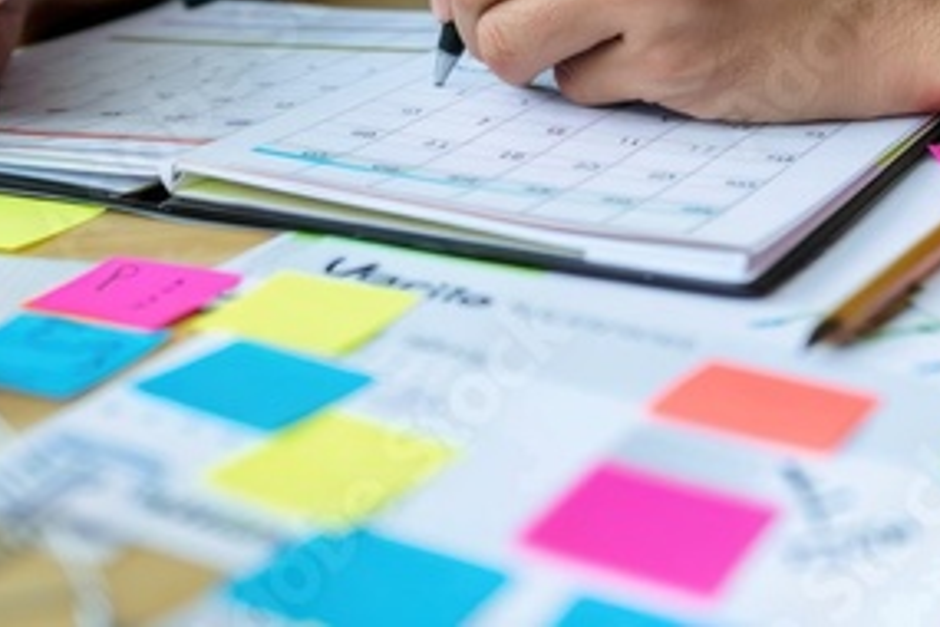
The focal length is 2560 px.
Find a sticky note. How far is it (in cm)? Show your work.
Location: (651, 529)
Edge pixels: (539, 519), (756, 539)
Apparent span = sqrt((756 - 539)**2 + (539 - 519)**2) = 218 px
Real span ~ 4.6 cm
Depth = focal length * real span / apparent span = 2560 * 4.6 / 218 = 54.0 cm
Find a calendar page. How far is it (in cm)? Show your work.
Location: (559, 169)
Edge pixels: (183, 156), (855, 189)
Apparent span = sqrt((855 - 183)**2 + (189 - 156)**2) = 673 px
Real span ~ 18.9 cm
Depth = focal length * real span / apparent span = 2560 * 18.9 / 673 = 71.9 cm
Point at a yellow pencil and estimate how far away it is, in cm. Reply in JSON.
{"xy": [931, 252], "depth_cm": 66.0}
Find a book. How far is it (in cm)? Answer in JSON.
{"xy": [380, 150], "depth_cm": 74.0}
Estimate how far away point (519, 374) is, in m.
0.606
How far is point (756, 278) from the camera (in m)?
0.644
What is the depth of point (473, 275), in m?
0.664
